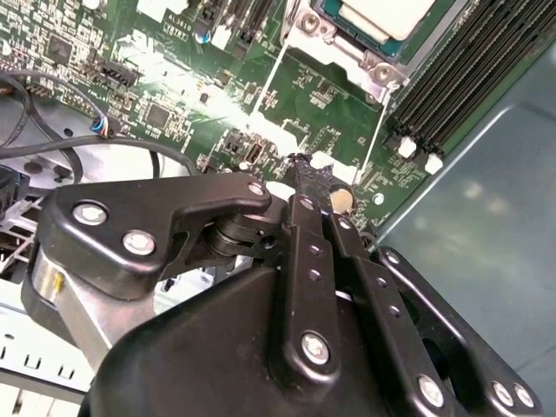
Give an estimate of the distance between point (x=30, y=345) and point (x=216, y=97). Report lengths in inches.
About 6.7 inches, straight-line.
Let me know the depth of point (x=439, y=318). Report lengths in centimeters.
About 10.2 centimeters from the camera.
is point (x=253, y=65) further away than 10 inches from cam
no
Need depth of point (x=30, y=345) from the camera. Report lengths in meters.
Roughly 0.187 meters.
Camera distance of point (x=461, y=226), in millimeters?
Its depth is about 181 millimeters.
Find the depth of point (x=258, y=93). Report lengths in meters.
About 0.193 meters from the camera.
